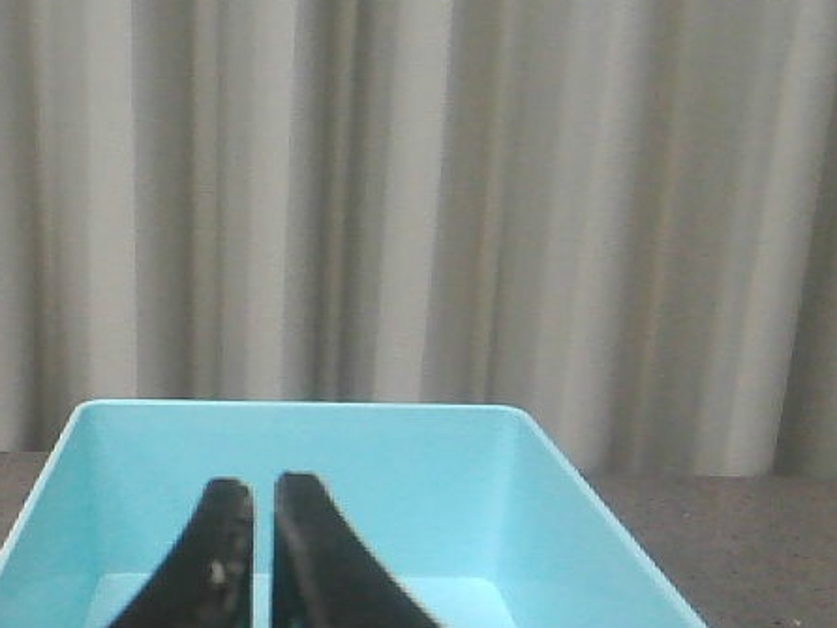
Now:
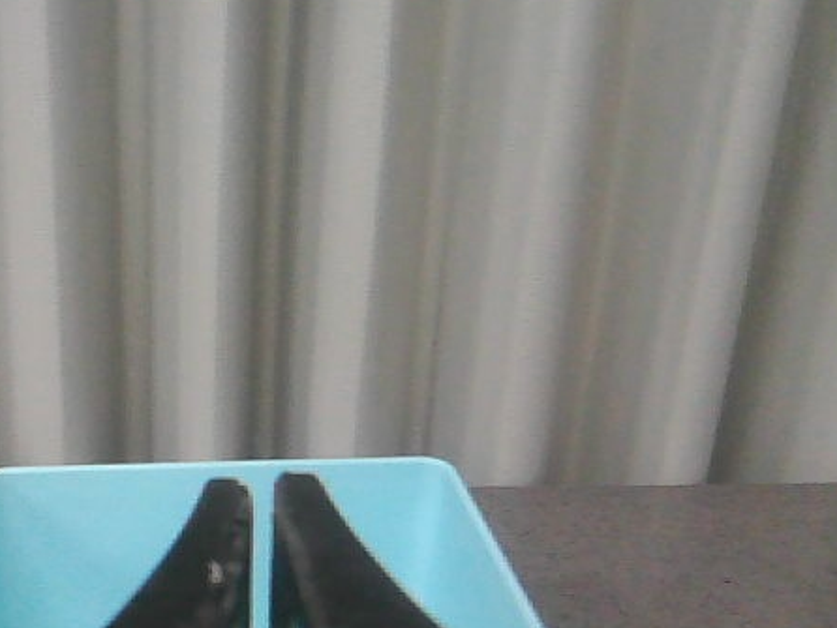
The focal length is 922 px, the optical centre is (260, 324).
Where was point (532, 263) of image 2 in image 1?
[595, 246]
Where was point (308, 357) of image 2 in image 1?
[375, 336]
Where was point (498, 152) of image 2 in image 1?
[562, 141]
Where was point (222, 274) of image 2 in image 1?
[296, 251]
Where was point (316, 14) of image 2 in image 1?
[391, 7]
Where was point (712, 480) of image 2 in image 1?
[777, 471]
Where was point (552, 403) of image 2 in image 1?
[615, 390]
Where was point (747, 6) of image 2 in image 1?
[804, 3]
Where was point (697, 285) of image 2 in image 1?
[759, 274]
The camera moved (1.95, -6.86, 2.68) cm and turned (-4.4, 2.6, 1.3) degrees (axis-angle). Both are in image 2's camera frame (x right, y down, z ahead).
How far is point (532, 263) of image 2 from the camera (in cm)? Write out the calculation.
Same point in image 1: (595, 246)
Lens distortion: small
Without the rotation = (595, 246) rotated by (4.4, -2.6, -1.3) degrees = (549, 169)
Shift in y = 169 − 263 = -94 px
Pixels from centre = 169 − 324 = -155 px
Depth = (focal length × move down − pixels from centre × move ahead) ÷ shift = (922 × (-6.86) − (-155) × 2.68) ÷ (-94) = (-6324.92 − (-415.4)) ÷ (-94) = -5909.52 ÷ (-94) = 62.9 cm
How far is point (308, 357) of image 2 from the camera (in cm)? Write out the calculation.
Same point in image 1: (375, 336)
Lens distortion: small
Without the rotation = (375, 336) rotated by (4.4, -2.6, -1.3) degrees = (332, 263)
Shift in y = 263 − 357 = -94 px
Pixels from centre = 263 − 324 = -61 px
Depth = (focal length × move down − pixels from centre × move ahead) ÷ shift = (922 × (-6.86) − (-61) × 2.68) ÷ (-94) = (-6324.92 − (-163.48)) ÷ (-94) = -6161.44 ÷ (-94) = 65.5 cm
